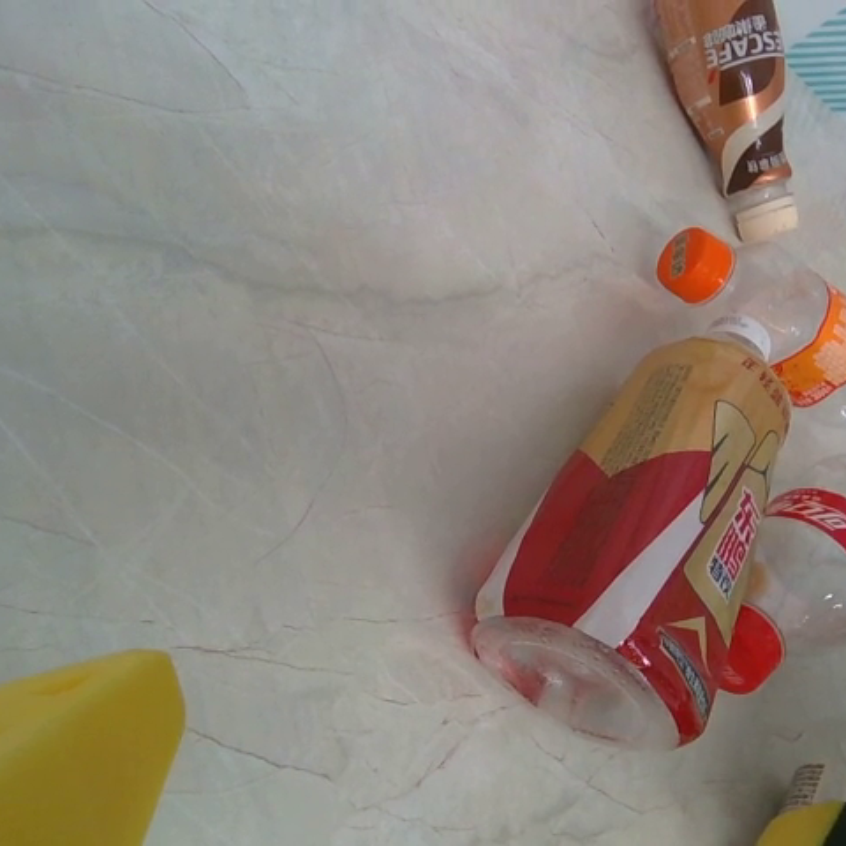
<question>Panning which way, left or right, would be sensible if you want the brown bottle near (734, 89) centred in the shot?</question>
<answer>Right</answer>
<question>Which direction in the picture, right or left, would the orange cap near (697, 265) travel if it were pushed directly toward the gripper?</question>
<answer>Left</answer>
